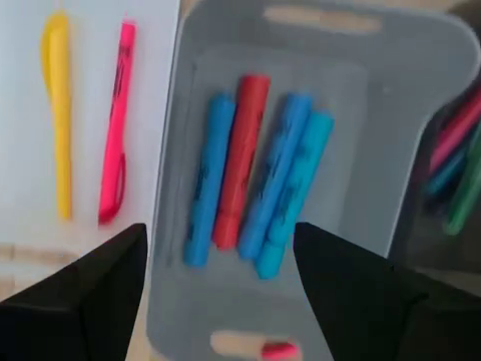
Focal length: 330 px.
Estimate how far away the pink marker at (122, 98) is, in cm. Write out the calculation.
Actual size ≈ 13.8 cm
Endpoints: (108, 223), (131, 20)
Size in pixels = sqrt((131 - 108)^2 + (223 - 20)^2) = 204 px
Depth = focal length * actual size / size in pixels = 330 * 13.8 / 204 = 22.3 cm
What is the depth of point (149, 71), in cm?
21.7
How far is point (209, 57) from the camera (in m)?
0.21
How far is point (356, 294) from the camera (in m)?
0.07
